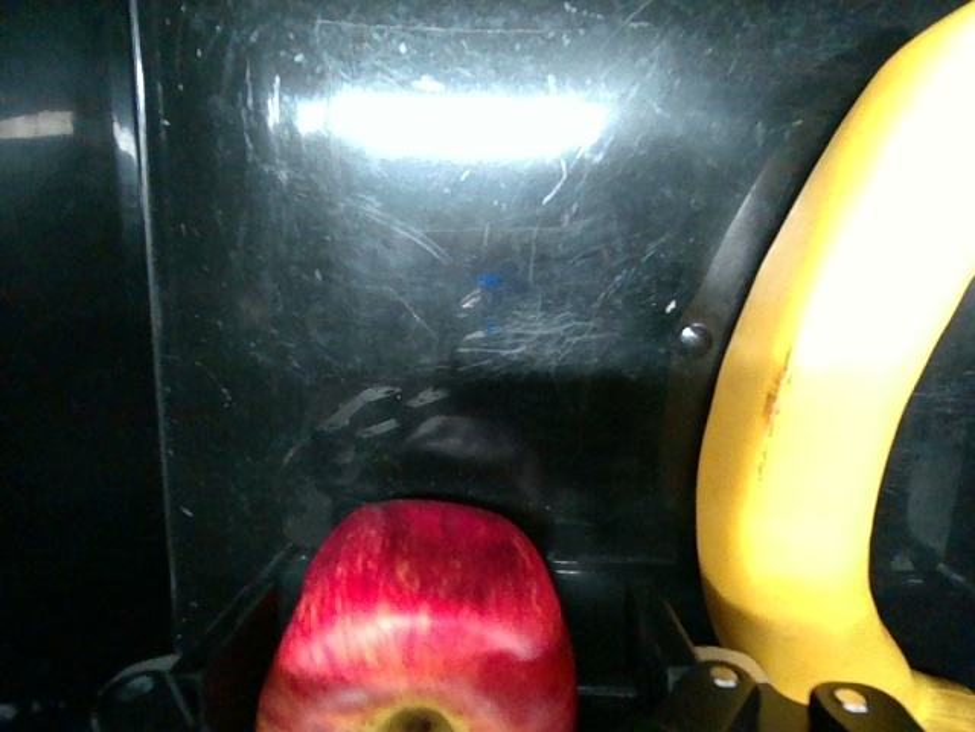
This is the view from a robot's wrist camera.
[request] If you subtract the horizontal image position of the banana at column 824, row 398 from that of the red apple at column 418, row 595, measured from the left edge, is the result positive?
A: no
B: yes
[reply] A
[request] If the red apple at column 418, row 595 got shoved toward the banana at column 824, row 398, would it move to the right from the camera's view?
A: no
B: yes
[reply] B
